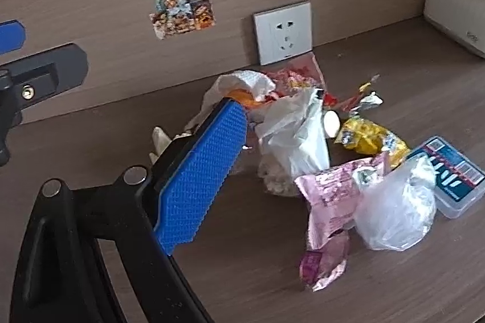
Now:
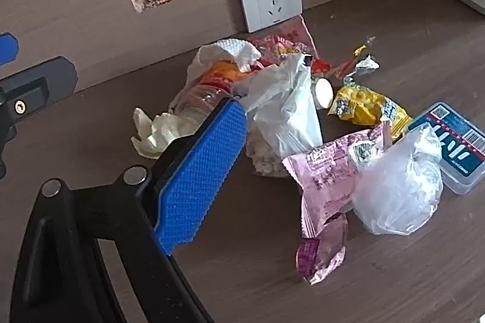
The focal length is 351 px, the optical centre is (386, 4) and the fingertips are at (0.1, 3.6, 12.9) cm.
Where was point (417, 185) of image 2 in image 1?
[412, 207]
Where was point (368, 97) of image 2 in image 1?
[371, 129]
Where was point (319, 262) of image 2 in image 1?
[321, 272]
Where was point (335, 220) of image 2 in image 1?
[338, 235]
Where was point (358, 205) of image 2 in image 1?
[359, 222]
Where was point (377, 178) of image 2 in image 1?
[377, 198]
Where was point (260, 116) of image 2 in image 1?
[274, 141]
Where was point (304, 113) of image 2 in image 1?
[314, 140]
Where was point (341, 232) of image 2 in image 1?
[342, 247]
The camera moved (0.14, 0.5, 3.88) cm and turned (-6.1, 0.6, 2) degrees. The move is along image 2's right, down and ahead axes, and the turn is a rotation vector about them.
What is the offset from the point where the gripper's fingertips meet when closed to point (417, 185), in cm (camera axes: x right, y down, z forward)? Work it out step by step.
Match in image 1: (412, 207)
Lens distortion: too large to triangulate
Depth ≈ 23.0 cm
Right of the camera ≈ 2.2 cm
Down from the camera ≈ 13.2 cm
Offset = (right, down, depth) - fingertips = (2.2, 13.2, 23.0) - (0.1, 3.6, 12.9) = (2.1, 9.6, 10.1) cm
Between the fingers? no
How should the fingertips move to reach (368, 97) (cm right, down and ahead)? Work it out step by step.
Match in image 1: (371, 129)
Lens distortion: small
Corrected for the turn = (371, 129) rotated by (6.1, -0.6, -2) degrees = (371, 89)
Disparity in y = 89 - 97 = -8 px, too small to triangulate
Depth ≈ 35.4 cm
Right of the camera ≈ -1.9 cm
Down from the camera ≈ 9.6 cm
Offset = (right, down, depth) - fingertips = (-1.9, 9.6, 35.4) - (0.1, 3.6, 12.9) = (-2.0, 6.0, 22.5) cm
Between the fingers? no
